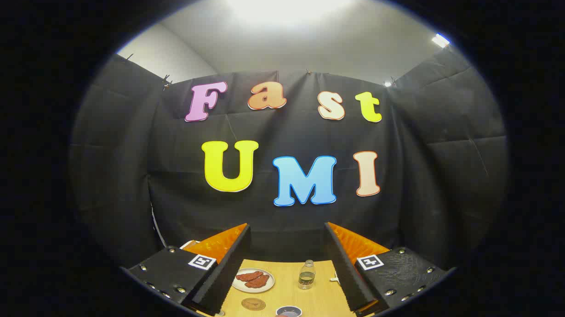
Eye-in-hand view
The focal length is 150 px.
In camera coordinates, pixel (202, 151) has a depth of 73.2 cm.
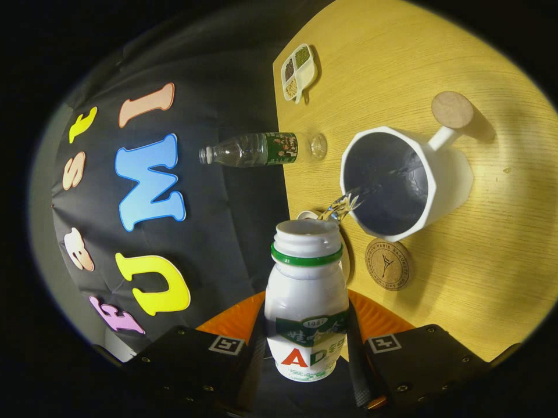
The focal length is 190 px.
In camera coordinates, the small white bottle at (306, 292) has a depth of 9.0 cm.
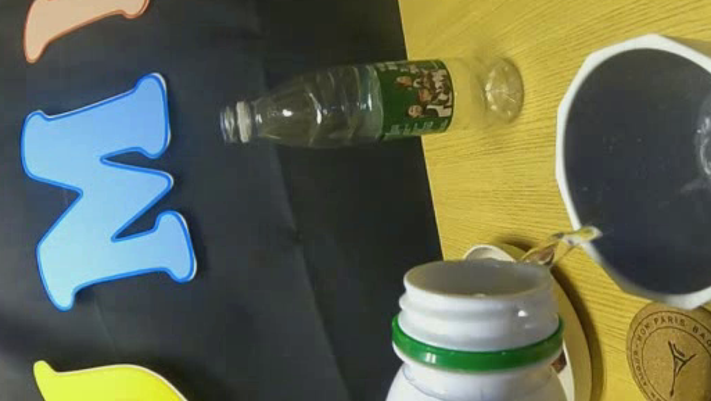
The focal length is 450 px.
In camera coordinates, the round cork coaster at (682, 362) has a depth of 17.4 cm.
